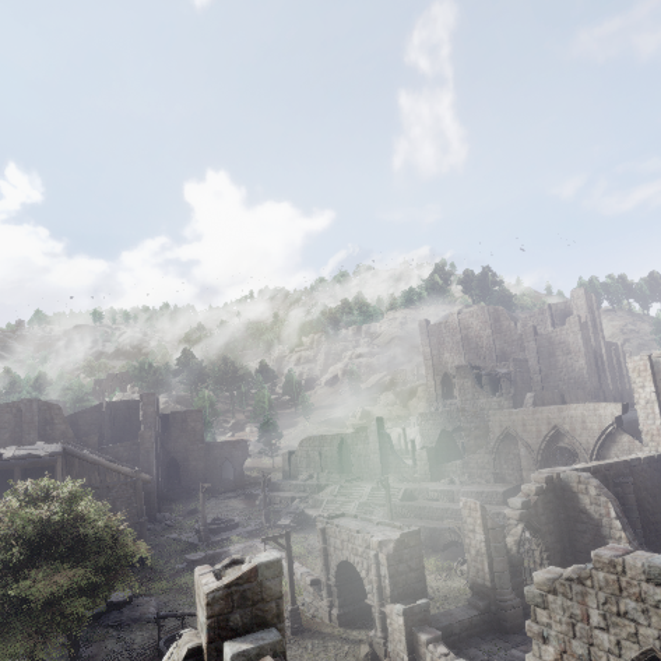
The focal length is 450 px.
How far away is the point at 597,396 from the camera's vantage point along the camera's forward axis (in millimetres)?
52177

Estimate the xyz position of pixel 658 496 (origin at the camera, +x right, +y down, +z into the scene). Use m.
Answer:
(19.12, 9.87, 26.11)

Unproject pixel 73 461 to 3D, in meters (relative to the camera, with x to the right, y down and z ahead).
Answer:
(-18.38, 9.55, 30.72)

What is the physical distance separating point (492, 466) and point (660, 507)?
12669mm

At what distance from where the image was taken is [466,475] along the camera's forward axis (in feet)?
126

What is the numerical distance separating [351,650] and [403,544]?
5375mm

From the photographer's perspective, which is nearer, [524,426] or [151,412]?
[524,426]

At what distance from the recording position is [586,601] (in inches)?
428

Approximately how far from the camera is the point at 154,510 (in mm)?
41400

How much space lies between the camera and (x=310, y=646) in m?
19.5

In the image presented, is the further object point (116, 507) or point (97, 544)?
point (116, 507)

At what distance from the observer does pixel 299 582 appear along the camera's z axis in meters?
25.7

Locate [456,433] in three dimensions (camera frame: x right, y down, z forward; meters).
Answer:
(15.98, 13.57, 56.82)

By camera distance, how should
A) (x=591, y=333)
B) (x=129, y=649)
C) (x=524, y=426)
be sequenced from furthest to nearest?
(x=591, y=333) → (x=524, y=426) → (x=129, y=649)

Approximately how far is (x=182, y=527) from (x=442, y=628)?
30.0 m

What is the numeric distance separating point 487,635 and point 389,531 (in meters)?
5.71

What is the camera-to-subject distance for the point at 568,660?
11.2 meters

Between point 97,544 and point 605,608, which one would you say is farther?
point 97,544

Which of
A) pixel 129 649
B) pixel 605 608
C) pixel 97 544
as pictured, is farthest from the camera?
pixel 129 649

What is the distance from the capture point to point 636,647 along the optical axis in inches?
387

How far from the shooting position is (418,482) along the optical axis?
41.8m

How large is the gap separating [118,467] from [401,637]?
23787mm

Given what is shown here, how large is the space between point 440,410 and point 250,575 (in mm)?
54901
